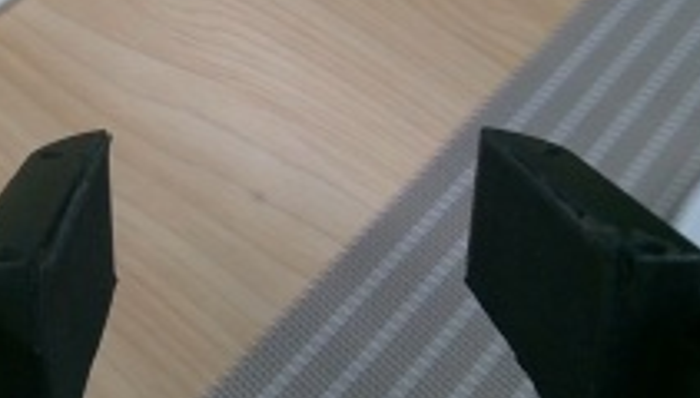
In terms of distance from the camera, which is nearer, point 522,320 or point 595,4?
point 522,320

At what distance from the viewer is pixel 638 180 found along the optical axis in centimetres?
25.3

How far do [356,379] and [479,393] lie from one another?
34mm

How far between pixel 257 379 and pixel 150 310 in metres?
0.037

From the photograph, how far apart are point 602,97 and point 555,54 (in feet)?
0.072

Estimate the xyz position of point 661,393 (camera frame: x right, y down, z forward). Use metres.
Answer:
(0.031, 0.019, 0.080)

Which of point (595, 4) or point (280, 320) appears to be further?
point (595, 4)

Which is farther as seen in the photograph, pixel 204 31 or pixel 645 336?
pixel 204 31

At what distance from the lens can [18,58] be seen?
237 millimetres

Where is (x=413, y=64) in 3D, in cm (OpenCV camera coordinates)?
(2.2, -4.8, 26.0)

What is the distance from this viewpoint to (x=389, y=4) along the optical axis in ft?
0.886

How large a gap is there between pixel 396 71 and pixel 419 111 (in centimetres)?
1.8

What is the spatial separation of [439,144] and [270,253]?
69mm

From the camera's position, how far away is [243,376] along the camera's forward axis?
206 millimetres

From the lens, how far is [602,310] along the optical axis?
77 millimetres

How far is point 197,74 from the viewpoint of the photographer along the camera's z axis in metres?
0.245

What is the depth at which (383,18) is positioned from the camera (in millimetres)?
267

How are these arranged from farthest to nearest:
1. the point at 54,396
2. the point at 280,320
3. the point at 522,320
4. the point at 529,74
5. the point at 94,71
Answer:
the point at 529,74
the point at 94,71
the point at 280,320
the point at 522,320
the point at 54,396

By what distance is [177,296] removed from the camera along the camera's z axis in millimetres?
212

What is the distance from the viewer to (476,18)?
0.896 feet

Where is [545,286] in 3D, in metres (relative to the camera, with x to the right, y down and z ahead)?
(0.022, 0.010, 0.088)

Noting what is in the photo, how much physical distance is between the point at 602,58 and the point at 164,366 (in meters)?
0.186

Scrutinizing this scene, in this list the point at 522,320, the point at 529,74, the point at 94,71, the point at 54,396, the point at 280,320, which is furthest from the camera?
the point at 529,74
